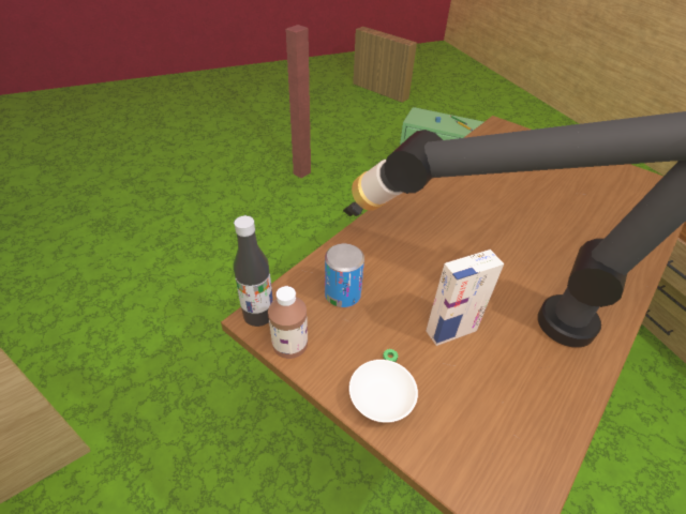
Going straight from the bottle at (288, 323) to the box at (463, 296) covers 29.1 cm.
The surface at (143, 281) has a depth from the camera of 196.5 cm.
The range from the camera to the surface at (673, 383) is 168.3 cm.
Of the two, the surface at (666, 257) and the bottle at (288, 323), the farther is the surface at (666, 257).
